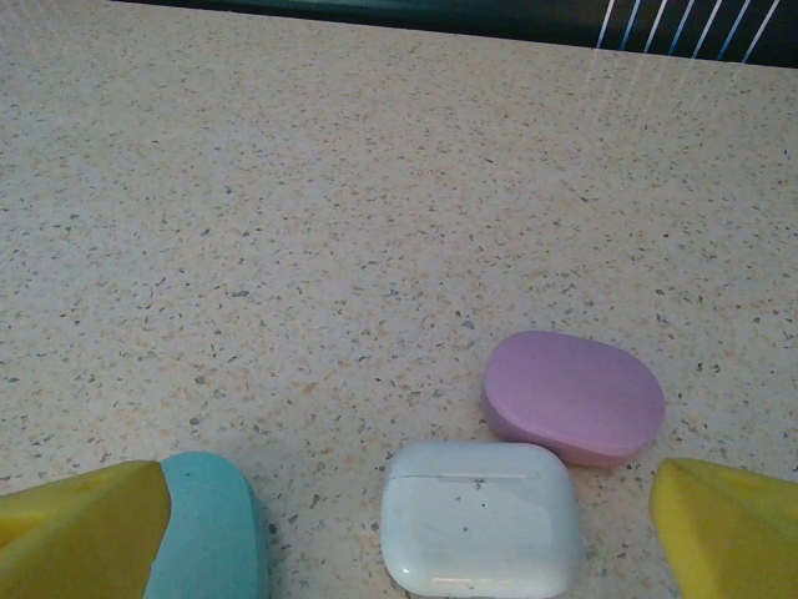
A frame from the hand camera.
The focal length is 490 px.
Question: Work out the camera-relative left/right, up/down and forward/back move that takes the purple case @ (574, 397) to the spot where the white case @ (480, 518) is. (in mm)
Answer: Left 34 millimeters, then down 31 millimeters, then back 20 millimeters.

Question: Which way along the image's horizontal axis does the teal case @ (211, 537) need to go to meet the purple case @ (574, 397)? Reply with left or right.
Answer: Right.

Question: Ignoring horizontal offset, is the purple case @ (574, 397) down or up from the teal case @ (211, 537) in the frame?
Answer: Up.

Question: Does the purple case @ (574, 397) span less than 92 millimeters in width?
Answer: Yep.

